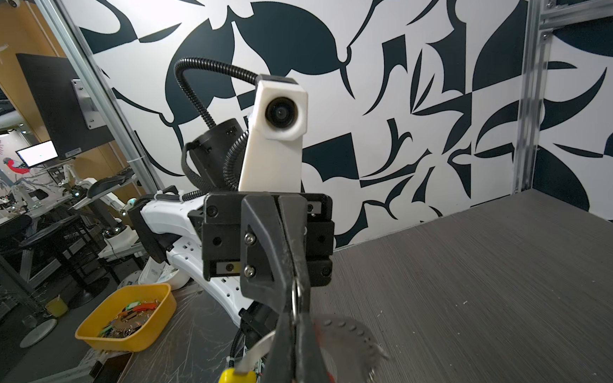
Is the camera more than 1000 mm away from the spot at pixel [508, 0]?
Nope.
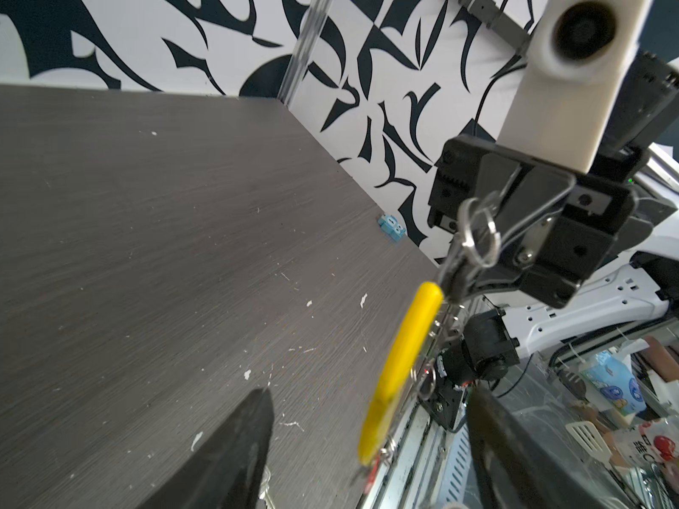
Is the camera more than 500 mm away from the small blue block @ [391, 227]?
Yep.
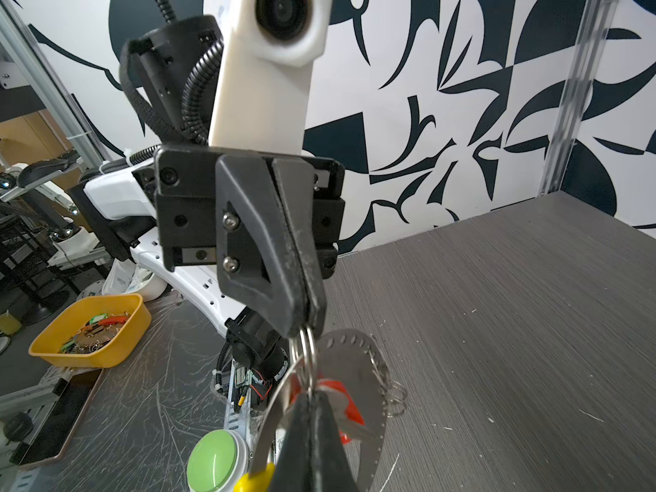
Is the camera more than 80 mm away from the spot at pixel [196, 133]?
Yep.
